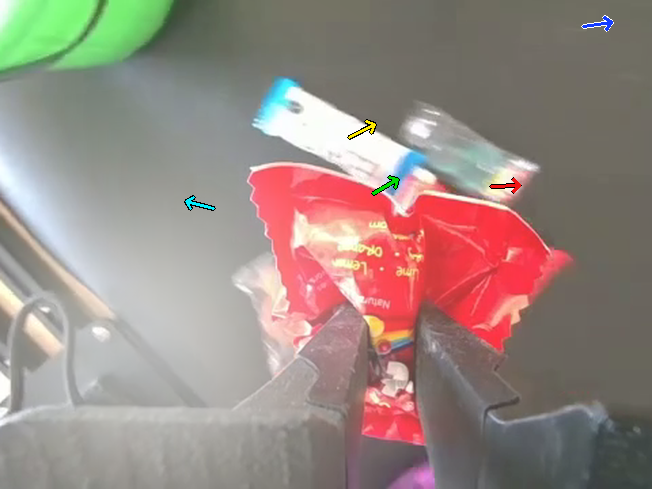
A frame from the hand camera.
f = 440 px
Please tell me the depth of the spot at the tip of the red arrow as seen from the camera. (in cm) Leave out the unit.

25.2

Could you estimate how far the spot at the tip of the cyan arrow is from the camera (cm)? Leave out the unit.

28.5

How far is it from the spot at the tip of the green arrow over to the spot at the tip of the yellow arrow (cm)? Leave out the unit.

3.6

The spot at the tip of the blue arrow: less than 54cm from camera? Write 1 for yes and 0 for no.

1

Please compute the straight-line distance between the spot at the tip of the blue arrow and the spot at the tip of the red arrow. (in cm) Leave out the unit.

9.7

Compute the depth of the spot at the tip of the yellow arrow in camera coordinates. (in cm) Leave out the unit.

25.8

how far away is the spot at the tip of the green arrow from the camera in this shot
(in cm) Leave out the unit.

25.4

